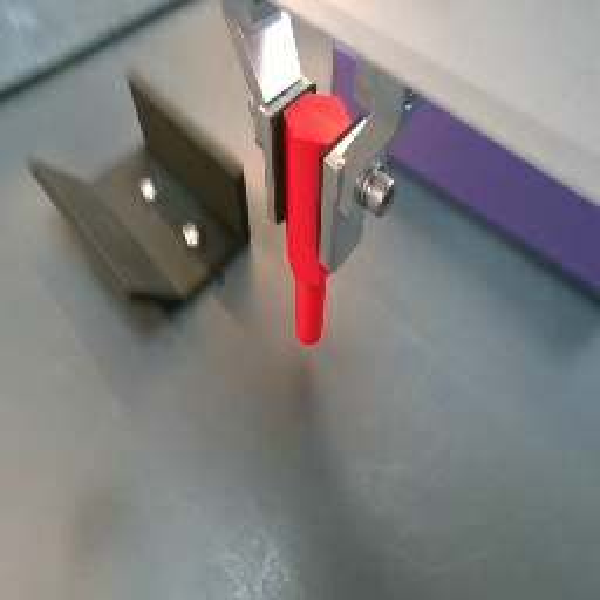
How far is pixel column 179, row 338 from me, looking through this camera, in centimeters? Maybe 22.3 cm.
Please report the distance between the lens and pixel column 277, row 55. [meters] 0.128 m, roughly.
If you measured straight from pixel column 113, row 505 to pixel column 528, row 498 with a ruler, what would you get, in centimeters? They're about 20.6 cm apart.
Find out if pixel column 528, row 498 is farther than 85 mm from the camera yes
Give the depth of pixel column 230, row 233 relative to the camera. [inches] It's 9.9 in away.
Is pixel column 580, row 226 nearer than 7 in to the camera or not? no
